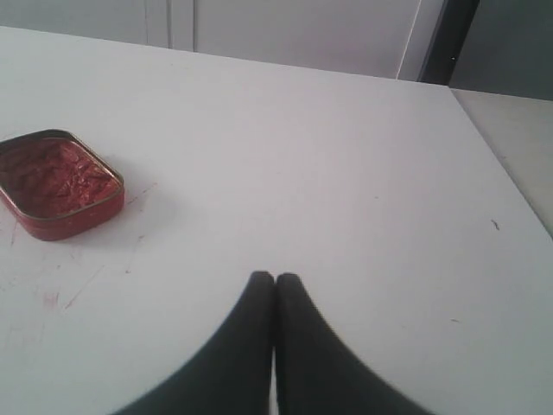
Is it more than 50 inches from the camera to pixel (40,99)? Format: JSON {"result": false}
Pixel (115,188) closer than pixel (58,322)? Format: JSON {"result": false}
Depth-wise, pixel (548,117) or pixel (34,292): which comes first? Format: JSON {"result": "pixel (34,292)"}
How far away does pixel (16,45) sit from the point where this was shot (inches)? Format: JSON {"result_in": 25.4}
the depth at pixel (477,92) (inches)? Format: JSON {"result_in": 26.7}
